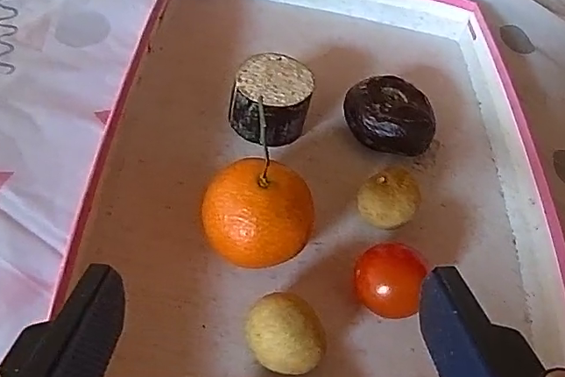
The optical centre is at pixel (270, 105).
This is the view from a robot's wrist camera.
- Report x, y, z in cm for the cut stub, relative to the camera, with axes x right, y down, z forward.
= (0.1, -1.2, 22.5)
